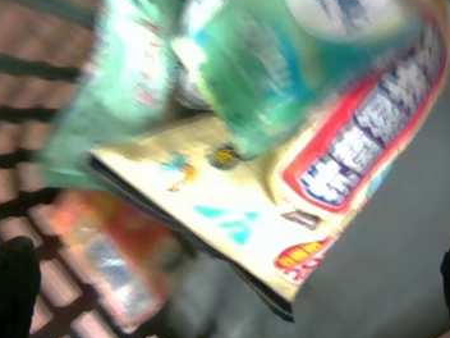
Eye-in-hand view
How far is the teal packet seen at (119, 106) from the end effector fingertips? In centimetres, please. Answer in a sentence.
The gap is 13.2 centimetres.
